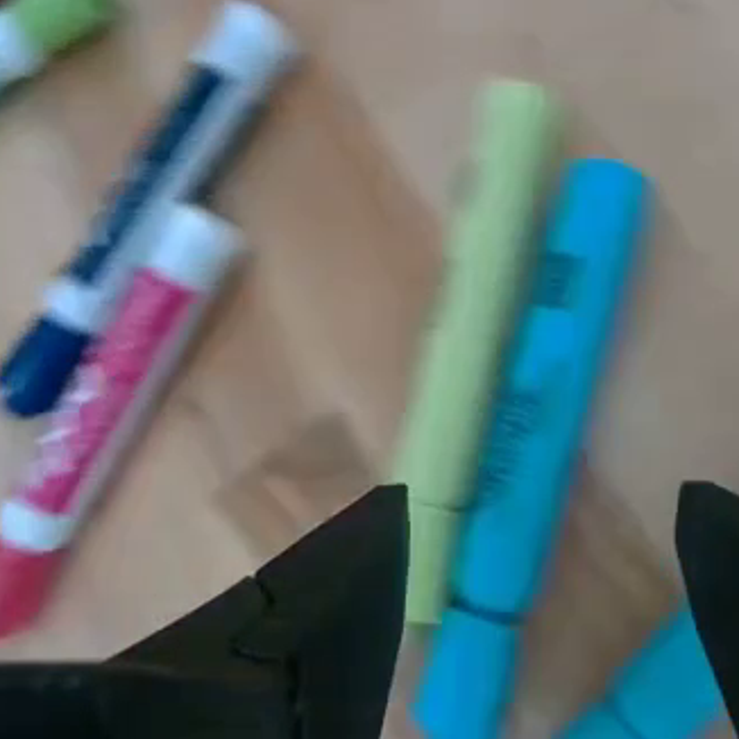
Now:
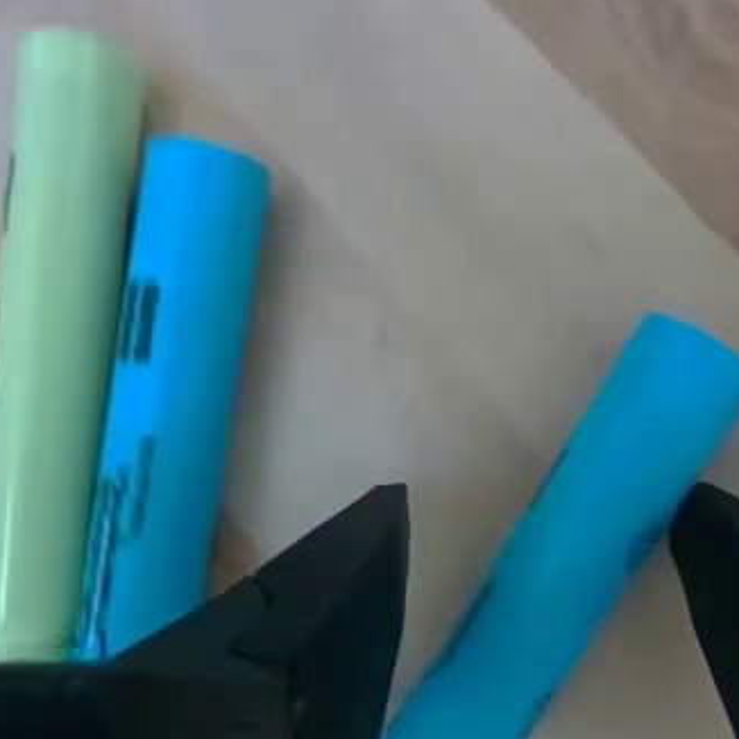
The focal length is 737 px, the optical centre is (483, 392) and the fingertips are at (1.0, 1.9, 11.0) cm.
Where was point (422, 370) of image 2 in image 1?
out of view
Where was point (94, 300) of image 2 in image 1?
[516, 263]
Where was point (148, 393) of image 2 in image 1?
[564, 329]
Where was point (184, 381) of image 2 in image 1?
[584, 326]
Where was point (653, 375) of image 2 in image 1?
out of view
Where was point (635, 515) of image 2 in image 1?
out of view
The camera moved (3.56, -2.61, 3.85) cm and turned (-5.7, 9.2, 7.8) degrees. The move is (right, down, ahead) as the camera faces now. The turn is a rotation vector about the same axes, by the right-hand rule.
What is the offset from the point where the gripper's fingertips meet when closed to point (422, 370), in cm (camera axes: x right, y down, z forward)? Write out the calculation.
In image 1: out of view, so can't triangulate
Depth ≈ 11.2 cm
Right of the camera = (x − centre x) × depth ÷ focal length = (422 − 483) × 11.2 ÷ 737 = -0.9 cm
Down from the camera = (y − centre y) × depth ÷ focal length = (370 − 392) × 11.2 ÷ 737 = -0.3 cm
Offset = (right, down, depth) − fingertips = (-0.9, -0.3, 11.2) − (1.0, 1.9, 11.0) = (-1.9, -2.2, 0.2) cm
Would the fingertips close on that exact spot? no
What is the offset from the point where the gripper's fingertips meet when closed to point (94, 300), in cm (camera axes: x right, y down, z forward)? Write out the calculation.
In image 1: (516, 263)
Lens distortion: small
Corrected for the turn = (516, 263) rotated by (5.7, -9.2, -7.8) degrees = (373, 189)
Shift in x = 373 − 94 = 279 px
Pixels from centre = 373 − 483 = -110 px
Depth = (focal length × move right − pixels from centre × move ahead) ÷ shift = (737 × 3.56 − (-110) × 3.85) ÷ 279 = (2623.72 − (-423.5)) ÷ 279 = 3047.22 ÷ 279 = 10.9 cm
Right of the camera = (x − centre x) × depth ÷ focal length = (94 − 483) × 10.9 ÷ 737 = -5.8 cm
Down from the camera = (y − centre y) × depth ÷ focal length = (300 − 392) × 10.9 ÷ 737 = -1.4 cm
Offset = (right, down, depth) − fingertips = (-5.8, -1.4, 10.9) − (1.0, 1.9, 11.0) = (-6.8, -3.3, -0.1) cm
Would the fingertips close on that exact spot? no
